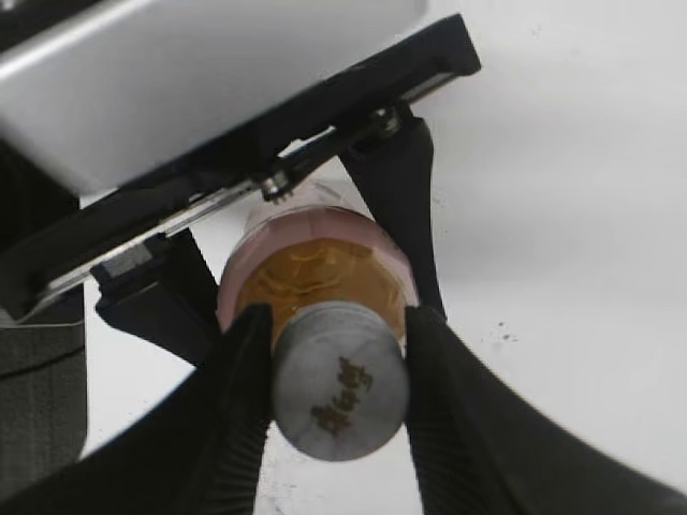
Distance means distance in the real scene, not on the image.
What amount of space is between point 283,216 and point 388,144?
38 millimetres

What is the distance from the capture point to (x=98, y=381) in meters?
0.319

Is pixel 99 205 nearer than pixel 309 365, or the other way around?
pixel 309 365

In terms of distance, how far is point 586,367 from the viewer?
1.142ft

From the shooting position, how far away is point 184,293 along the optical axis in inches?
6.09

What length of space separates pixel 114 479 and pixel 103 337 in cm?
28.2

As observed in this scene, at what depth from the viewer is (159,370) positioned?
0.322 metres

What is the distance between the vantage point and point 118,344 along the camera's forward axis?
0.317 m

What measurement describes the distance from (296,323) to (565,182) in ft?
0.871

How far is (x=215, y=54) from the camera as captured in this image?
0.072m

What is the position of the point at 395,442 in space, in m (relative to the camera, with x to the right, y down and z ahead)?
(0.032, 0.134, 0.345)

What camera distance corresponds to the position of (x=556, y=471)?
0.062m

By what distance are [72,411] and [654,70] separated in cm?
109.3

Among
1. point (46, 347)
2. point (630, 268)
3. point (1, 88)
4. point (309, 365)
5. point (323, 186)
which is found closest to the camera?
point (1, 88)

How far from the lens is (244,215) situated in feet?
1.026

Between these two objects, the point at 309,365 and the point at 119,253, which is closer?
the point at 309,365

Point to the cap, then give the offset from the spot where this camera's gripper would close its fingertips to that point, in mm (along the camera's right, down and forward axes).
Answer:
[340,380], offset (0, 3, -16)

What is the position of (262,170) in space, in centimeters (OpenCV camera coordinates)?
(-2.1, -1.7, 13.5)
